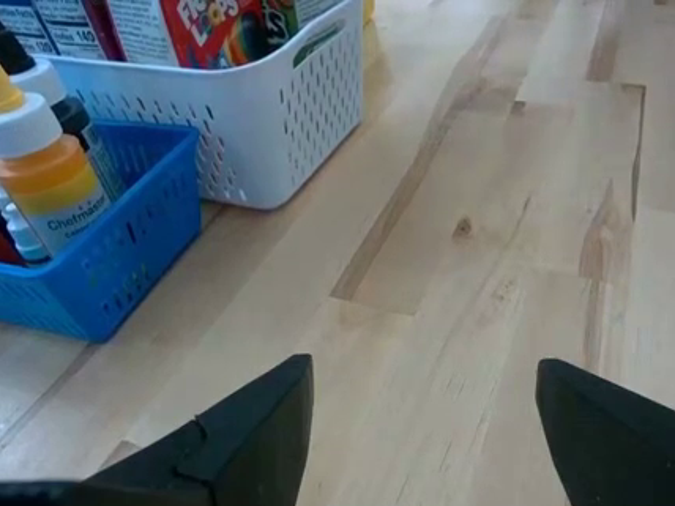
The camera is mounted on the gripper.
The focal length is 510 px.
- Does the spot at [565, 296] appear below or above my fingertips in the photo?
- above
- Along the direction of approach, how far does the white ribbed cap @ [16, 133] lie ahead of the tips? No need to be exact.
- 10 centimeters
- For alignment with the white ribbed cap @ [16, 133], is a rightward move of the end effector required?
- no
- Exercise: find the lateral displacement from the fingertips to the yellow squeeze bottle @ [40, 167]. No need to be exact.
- 15 centimeters to the left
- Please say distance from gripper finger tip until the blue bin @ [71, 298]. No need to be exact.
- 17 centimeters
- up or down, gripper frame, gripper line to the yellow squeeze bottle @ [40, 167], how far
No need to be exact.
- 3 centimeters up
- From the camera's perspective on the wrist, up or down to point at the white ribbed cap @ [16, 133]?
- up
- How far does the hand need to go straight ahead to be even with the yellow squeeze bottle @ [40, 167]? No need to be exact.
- 11 centimeters
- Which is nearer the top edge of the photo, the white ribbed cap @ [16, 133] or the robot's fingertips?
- the white ribbed cap @ [16, 133]
